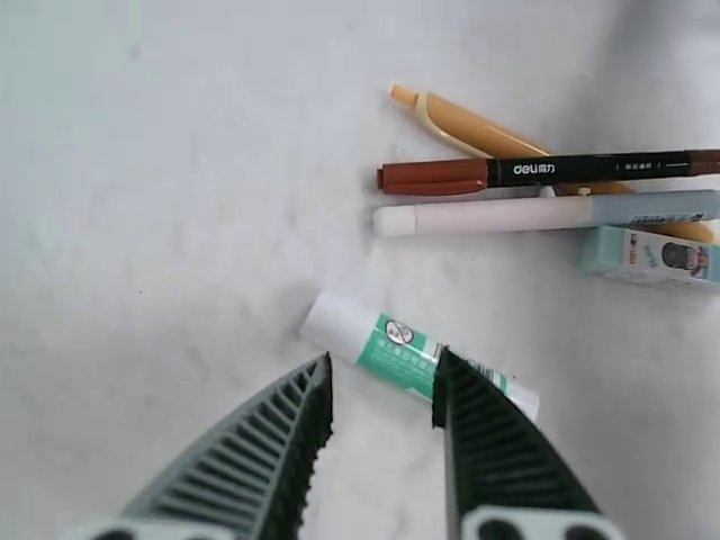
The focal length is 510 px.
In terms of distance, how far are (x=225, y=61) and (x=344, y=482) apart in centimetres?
14.8

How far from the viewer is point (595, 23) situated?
20.0 centimetres

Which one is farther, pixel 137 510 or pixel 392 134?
pixel 392 134

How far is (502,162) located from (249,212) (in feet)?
0.288

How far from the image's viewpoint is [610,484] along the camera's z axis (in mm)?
174

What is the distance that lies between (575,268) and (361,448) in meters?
0.098

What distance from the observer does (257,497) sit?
0.275ft

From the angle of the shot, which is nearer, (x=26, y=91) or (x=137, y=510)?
(x=137, y=510)

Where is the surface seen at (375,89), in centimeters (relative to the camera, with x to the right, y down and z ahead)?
(0.9, -6.3, 18.5)

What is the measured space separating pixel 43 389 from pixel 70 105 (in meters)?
0.093

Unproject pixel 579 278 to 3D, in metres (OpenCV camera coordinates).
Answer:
(0.082, 0.005, 0.183)

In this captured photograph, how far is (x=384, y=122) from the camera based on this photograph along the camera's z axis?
0.183m

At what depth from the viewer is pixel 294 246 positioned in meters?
0.173

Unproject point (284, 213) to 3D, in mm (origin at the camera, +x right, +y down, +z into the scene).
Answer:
(-22, -18, 174)

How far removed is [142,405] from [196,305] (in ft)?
0.113

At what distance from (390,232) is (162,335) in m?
0.081

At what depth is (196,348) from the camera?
16.4 centimetres

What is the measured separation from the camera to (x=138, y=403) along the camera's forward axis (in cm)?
15.9

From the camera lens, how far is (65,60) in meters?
0.175

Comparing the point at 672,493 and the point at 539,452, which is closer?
the point at 539,452

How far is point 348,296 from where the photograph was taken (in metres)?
0.172
